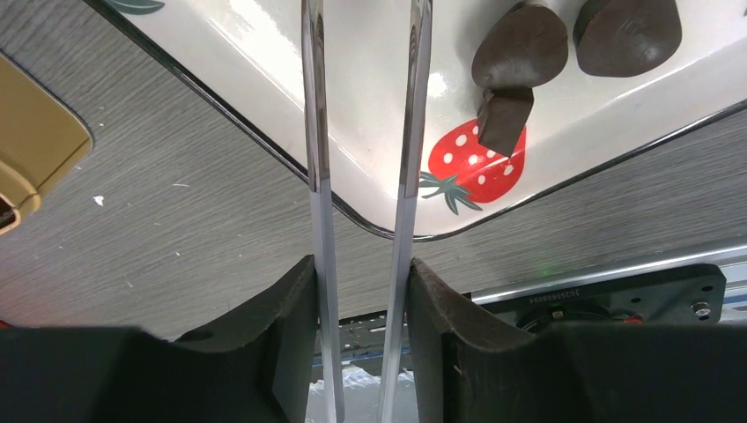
Which direction and how far sideways to align the fingertips with the chocolate at (629, 30)?
Right by 3.6in
How far laterally do the gripper fingers have to travel to be aligned with the white strawberry tray at (600, 118)?
Right by 4.2in
From where this photo was taken, how far away is the chocolate at (629, 30)?
About 5.0in
